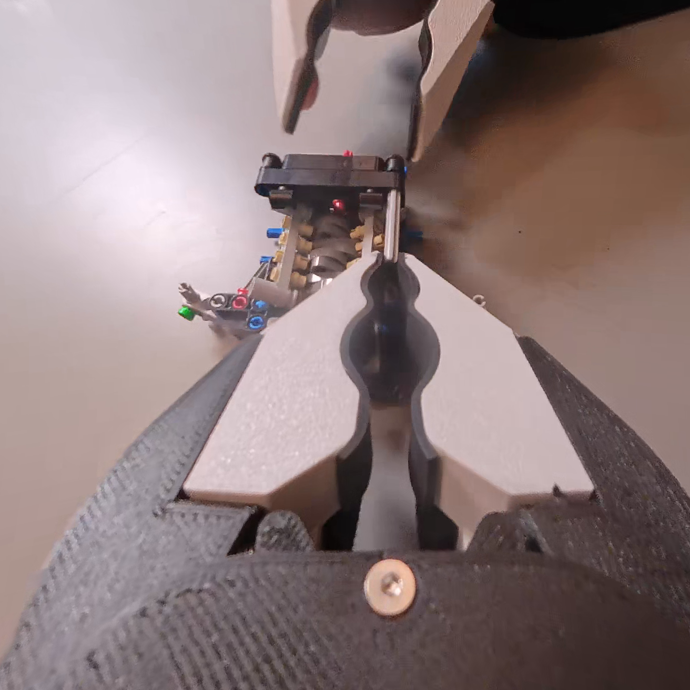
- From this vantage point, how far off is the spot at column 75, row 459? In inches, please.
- It's 7.0 in away.
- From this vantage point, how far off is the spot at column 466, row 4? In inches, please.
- It's 5.5 in away.
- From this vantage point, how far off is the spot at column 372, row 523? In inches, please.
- It's 6.0 in away.
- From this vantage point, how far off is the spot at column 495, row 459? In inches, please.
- It's 2.7 in away.
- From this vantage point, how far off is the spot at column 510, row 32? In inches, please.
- It's 9.4 in away.
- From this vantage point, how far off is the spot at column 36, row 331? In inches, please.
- It's 7.9 in away.
